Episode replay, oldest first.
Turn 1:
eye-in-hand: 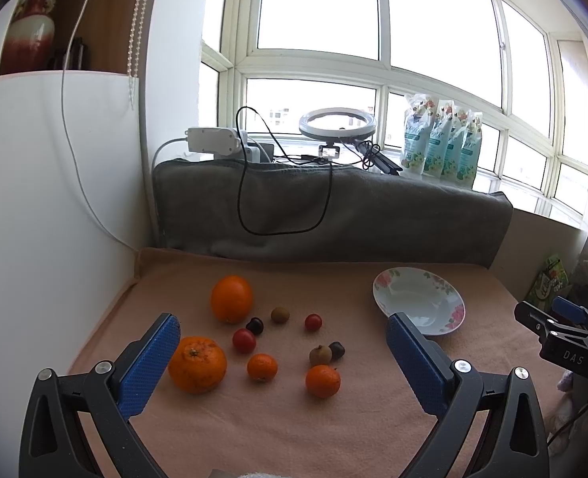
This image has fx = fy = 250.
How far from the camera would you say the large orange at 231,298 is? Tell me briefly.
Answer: The depth is 33.4 centimeters.
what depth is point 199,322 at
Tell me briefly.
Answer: Depth: 34.0 centimeters.
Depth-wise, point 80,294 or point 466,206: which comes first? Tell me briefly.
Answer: Point 80,294 is closest.
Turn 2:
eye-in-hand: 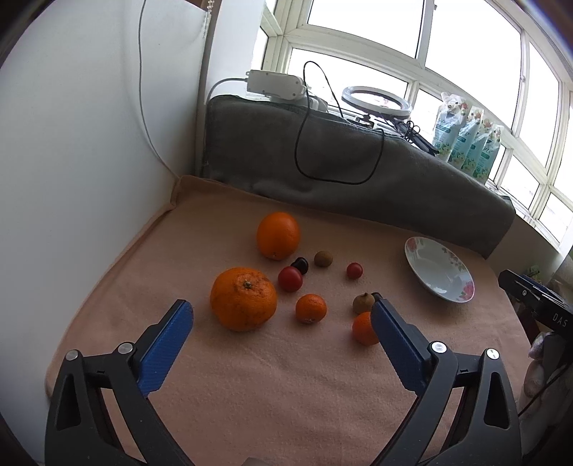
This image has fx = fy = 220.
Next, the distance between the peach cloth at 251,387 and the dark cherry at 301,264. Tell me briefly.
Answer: Around 18.1 centimeters.
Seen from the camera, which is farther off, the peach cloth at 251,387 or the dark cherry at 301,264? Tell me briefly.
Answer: The dark cherry is the more distant one.
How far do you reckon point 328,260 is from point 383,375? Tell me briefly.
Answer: About 18.6 centimeters apart.
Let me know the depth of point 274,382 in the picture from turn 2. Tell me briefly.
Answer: The depth is 18.3 centimeters.
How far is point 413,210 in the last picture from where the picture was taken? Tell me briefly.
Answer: About 41.2 centimeters from the camera.
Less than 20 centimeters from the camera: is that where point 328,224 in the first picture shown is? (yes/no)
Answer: no
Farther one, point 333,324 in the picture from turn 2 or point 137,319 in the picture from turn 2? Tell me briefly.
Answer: Point 333,324 in the picture from turn 2 is more distant.
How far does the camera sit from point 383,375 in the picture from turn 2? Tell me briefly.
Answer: I'd estimate 19.7 centimeters.
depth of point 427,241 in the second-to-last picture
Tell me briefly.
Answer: It's 47.6 centimeters away.
